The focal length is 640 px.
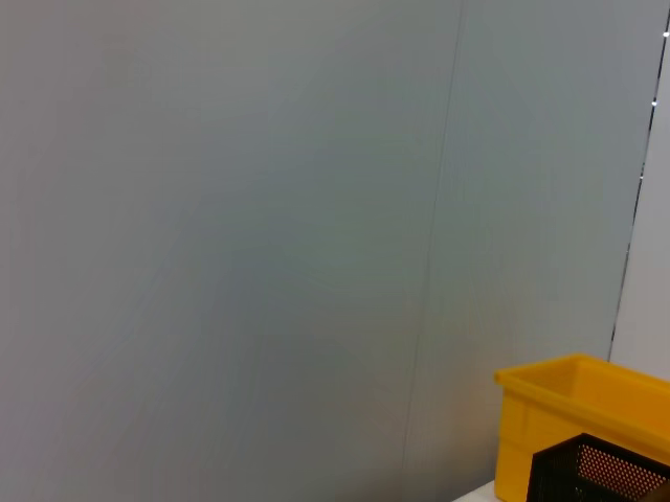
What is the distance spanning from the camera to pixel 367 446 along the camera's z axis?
1.805 feet

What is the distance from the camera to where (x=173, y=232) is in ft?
1.306

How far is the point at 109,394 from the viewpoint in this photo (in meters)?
0.393

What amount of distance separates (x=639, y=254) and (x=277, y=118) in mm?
578

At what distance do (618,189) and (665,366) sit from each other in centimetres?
23.2

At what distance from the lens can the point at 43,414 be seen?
0.369m

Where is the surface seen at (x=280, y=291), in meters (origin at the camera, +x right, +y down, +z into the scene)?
(-0.035, 0.027, 0.459)

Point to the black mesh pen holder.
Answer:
(597, 472)

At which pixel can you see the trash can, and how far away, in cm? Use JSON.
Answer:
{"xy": [565, 419], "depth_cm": 51.5}

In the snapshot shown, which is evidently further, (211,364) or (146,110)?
(211,364)

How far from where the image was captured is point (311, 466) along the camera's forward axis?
51.3 centimetres

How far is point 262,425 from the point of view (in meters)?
0.472

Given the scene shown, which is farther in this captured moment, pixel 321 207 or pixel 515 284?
pixel 515 284

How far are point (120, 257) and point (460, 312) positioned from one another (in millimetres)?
331

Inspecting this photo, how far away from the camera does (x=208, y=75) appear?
0.392 m

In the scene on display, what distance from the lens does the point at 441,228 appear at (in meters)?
0.554

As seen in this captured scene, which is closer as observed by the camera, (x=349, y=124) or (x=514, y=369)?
(x=349, y=124)

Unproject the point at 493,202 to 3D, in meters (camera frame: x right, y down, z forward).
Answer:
(0.155, -0.048, 0.599)

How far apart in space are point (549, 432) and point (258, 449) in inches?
9.44
